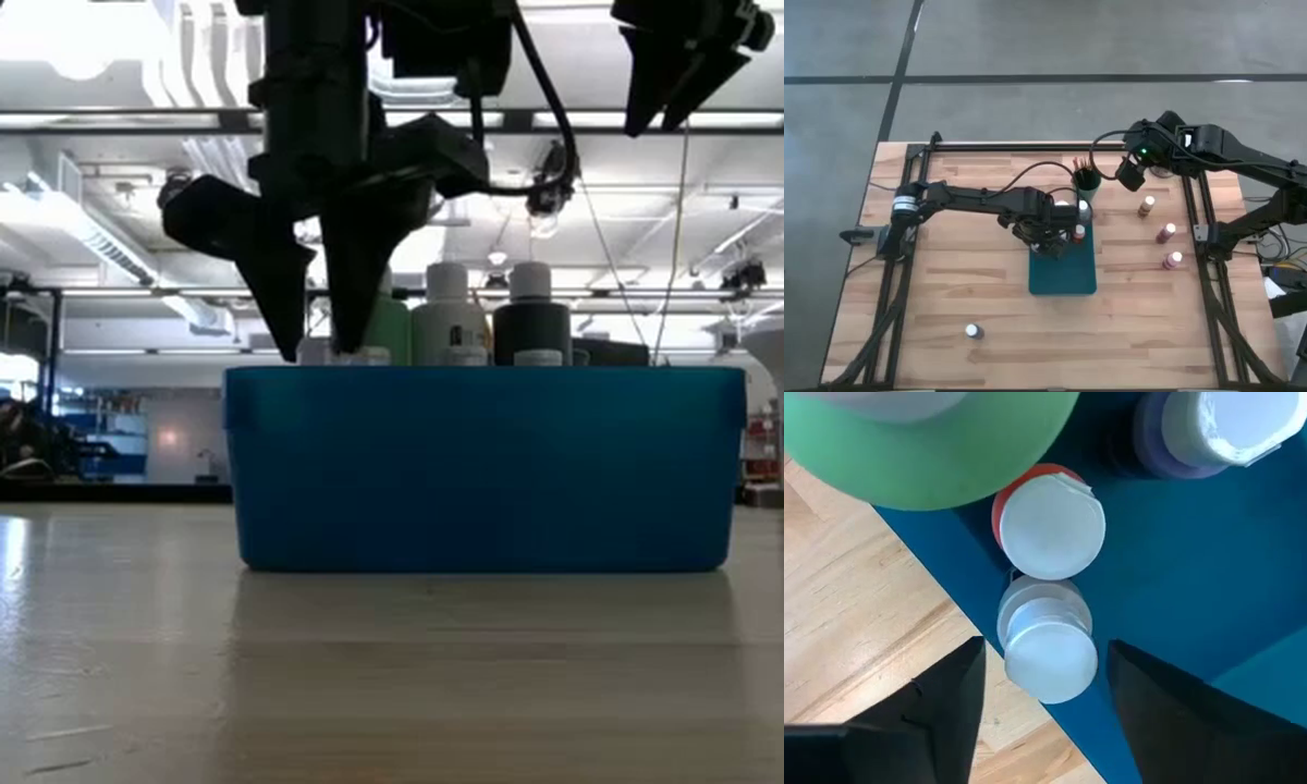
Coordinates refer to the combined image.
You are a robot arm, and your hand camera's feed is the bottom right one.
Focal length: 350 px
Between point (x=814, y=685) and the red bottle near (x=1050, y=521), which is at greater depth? point (x=814, y=685)
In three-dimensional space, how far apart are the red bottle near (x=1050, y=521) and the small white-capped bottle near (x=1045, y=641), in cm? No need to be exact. ~3 cm
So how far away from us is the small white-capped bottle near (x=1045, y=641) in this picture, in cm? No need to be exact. ~10 cm
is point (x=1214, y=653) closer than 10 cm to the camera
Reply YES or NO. NO
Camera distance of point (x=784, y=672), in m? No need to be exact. ~0.20 m
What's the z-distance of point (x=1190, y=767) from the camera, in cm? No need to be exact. ~7 cm
